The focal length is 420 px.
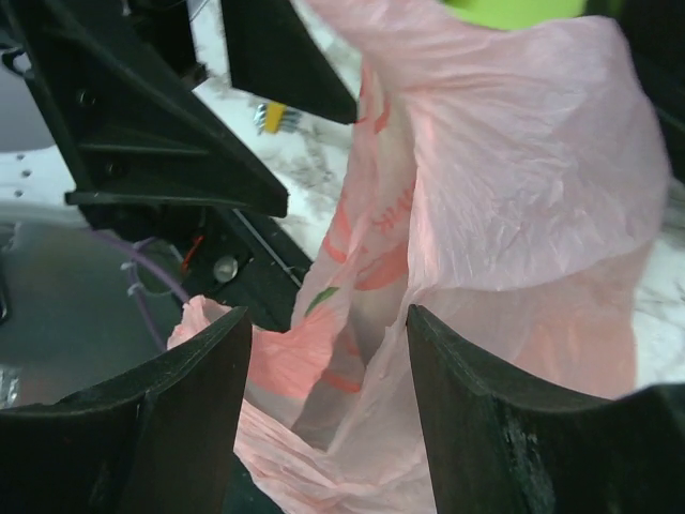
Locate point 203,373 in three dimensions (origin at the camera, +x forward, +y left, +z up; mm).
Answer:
(97, 33, -26)

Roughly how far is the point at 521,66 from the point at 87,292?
0.576 metres

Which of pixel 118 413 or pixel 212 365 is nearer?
pixel 118 413

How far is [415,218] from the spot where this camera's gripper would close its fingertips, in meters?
0.048

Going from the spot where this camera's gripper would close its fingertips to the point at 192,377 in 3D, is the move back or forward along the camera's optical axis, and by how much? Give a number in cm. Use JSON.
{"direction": "back", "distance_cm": 6.0}

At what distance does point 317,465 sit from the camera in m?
0.212

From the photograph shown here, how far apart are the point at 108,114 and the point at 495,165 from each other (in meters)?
0.151

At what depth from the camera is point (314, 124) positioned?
0.464m

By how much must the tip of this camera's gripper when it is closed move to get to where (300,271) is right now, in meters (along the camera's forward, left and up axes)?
(0.291, 0.041, 0.007)

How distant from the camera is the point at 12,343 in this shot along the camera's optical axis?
0.588 meters

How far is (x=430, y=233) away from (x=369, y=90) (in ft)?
0.275

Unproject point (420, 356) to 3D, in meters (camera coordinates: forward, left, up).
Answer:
(0.123, -0.022, -0.028)

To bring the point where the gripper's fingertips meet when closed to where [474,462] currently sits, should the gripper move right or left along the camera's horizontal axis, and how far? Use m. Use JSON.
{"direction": "right", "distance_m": 0.028}

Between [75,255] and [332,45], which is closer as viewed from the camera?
[332,45]

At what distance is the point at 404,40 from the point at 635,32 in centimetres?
15.4

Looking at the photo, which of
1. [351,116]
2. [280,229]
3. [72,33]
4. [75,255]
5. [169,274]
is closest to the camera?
[72,33]

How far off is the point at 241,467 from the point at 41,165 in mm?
338

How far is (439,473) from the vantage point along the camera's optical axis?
0.100 m

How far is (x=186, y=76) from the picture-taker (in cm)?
21.8

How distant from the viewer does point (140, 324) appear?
0.507 meters

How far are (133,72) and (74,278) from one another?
1.751 feet

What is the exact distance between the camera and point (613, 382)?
1.003ft

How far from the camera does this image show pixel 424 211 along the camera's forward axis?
15.6 centimetres

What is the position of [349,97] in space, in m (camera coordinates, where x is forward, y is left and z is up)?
(0.213, -0.002, 0.082)

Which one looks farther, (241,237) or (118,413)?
(241,237)

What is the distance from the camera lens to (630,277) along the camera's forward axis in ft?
1.044

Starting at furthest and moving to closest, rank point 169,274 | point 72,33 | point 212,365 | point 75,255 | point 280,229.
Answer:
point 75,255, point 169,274, point 280,229, point 72,33, point 212,365
